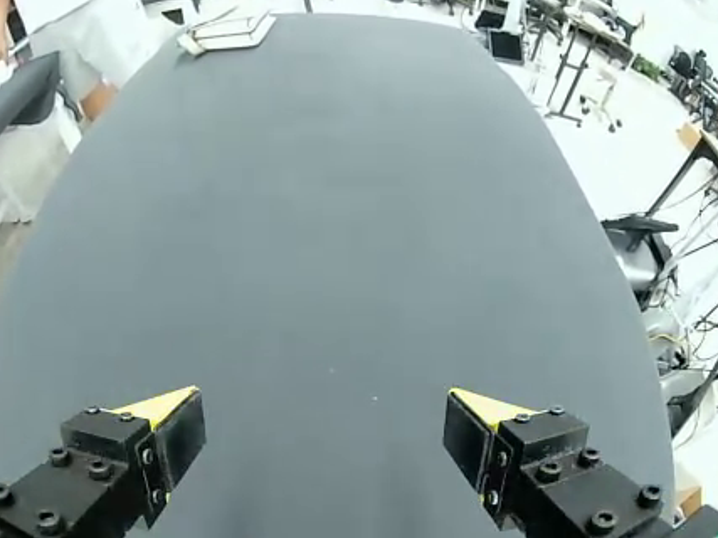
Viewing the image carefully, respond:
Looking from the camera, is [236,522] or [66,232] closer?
[236,522]

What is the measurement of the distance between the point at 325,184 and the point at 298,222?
5.9 centimetres

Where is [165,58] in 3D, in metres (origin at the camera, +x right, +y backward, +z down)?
(-0.378, -0.550, -0.434)

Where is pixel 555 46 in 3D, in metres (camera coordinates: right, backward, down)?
(1.938, -2.521, -2.097)

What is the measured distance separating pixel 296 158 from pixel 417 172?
13.5 cm

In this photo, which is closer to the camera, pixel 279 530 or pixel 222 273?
pixel 279 530

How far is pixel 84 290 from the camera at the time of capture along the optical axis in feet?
0.86

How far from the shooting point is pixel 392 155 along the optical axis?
1.295 feet

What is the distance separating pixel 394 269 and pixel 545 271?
159mm

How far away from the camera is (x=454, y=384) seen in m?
0.26

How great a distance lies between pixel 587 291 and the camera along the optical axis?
31.7 centimetres

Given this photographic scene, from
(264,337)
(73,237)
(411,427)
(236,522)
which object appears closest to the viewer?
(236,522)

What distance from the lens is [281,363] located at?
252 mm

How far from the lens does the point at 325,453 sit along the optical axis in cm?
22.0

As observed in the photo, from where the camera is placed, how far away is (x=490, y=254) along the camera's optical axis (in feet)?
1.08

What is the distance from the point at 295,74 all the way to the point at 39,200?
5.474 ft

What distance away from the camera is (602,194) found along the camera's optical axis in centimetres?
164.7
